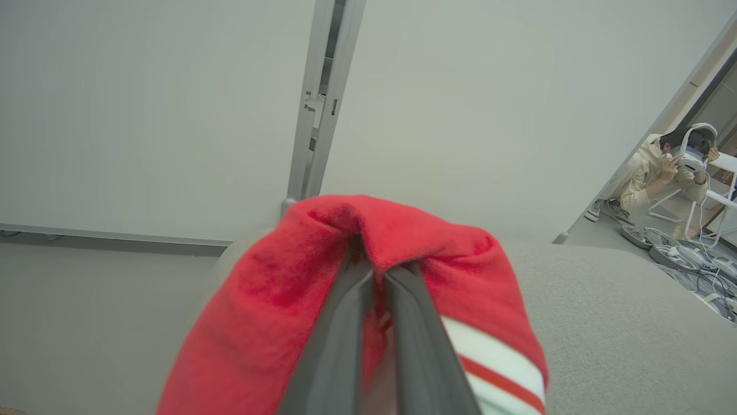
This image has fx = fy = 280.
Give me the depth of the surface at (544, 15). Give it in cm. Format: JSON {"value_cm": 58.3}
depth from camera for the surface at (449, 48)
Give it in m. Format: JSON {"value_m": 0.586}
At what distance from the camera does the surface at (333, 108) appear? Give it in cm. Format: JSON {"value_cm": 61.7}
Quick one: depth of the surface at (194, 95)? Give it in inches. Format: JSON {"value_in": 21.3}
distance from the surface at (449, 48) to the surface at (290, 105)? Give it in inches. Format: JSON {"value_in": 13.9}
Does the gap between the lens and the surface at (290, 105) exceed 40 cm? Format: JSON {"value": true}
